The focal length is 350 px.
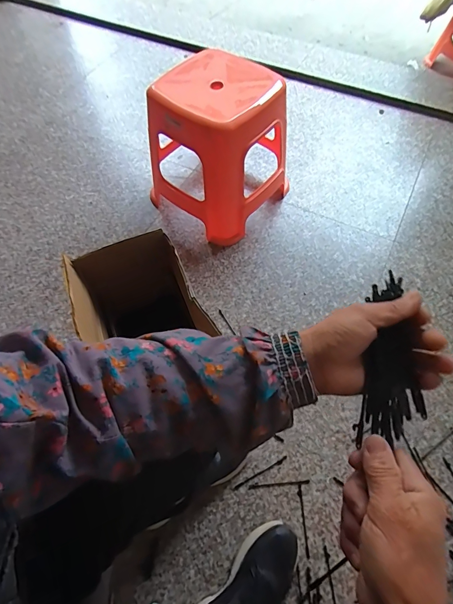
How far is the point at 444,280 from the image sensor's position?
0.891 m

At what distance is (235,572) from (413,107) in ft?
4.707

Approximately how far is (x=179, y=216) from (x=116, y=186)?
0.768 ft

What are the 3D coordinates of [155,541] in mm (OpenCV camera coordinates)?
(-129, 434, 638)

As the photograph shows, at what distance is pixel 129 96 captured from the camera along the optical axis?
4.206 ft

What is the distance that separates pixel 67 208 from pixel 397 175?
0.988m

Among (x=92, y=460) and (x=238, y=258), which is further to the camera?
(x=238, y=258)

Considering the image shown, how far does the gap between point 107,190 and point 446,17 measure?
1.536 metres

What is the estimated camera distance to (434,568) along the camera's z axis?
0.688 ft

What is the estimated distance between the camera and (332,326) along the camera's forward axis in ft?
0.951

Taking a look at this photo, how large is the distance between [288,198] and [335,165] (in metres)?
0.199

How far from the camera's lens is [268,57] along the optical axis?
135.2 centimetres

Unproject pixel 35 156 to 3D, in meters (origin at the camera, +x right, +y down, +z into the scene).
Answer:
(-0.595, -0.454, 1.094)

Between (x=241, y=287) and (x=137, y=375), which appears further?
(x=241, y=287)

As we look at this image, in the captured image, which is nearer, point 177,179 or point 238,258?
point 238,258

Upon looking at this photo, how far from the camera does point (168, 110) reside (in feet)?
2.422

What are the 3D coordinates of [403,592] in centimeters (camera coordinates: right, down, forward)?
(10.3, 16.9, 20.5)

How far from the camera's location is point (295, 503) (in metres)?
0.664

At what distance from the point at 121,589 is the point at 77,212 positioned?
0.888 meters

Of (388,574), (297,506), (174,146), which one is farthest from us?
(174,146)

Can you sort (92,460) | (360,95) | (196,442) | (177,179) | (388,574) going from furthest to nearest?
1. (360,95)
2. (177,179)
3. (196,442)
4. (92,460)
5. (388,574)

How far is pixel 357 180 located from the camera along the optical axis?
3.473 ft

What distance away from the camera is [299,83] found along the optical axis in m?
1.307
